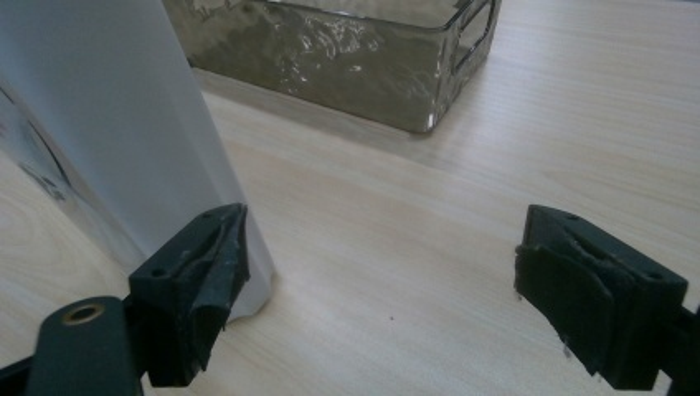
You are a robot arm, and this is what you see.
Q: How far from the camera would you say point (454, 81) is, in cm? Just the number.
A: 26.5
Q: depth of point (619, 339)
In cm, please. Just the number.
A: 6.6
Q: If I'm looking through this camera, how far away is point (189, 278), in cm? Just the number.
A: 6.7
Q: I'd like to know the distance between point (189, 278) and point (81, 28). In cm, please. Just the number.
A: 5.9
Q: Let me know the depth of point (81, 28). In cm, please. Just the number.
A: 7.7
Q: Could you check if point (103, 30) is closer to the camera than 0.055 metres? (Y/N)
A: N.
